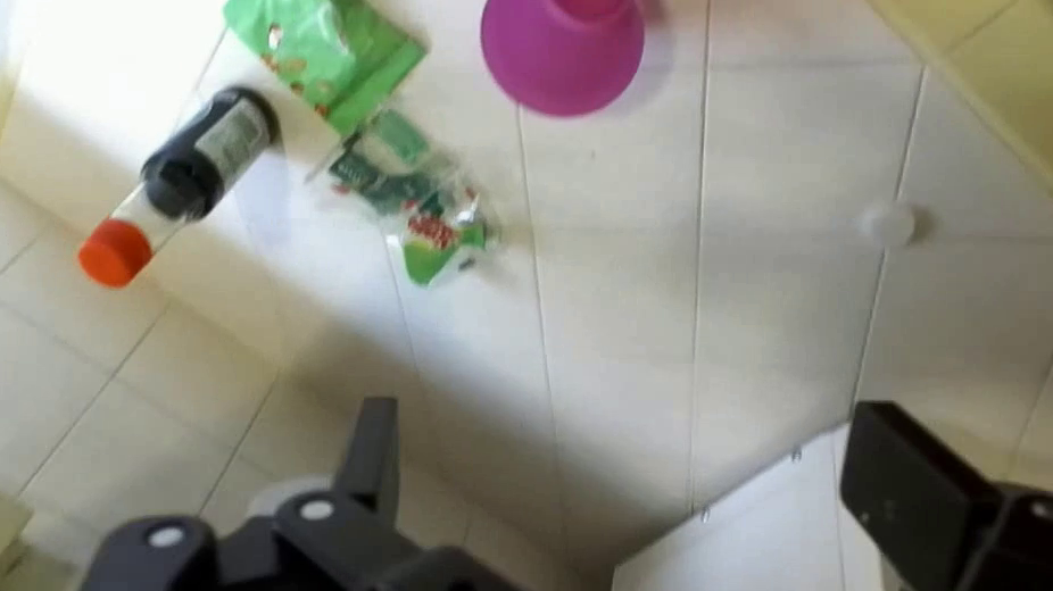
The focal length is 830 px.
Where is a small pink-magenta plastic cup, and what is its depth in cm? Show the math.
Pixel: (569, 5)
Endpoints: (487, 1), (643, 34)
Apparent span = sqrt((643 - 487)**2 + (34 - 1)**2) = 159 px
True span ~ 7.4 cm
Distance = focal length * true span / apparent span = 830 * 7.4 / 159 = 38.6 cm
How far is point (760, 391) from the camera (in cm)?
59.5
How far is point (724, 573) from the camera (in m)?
0.62
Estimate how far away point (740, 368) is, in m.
0.59
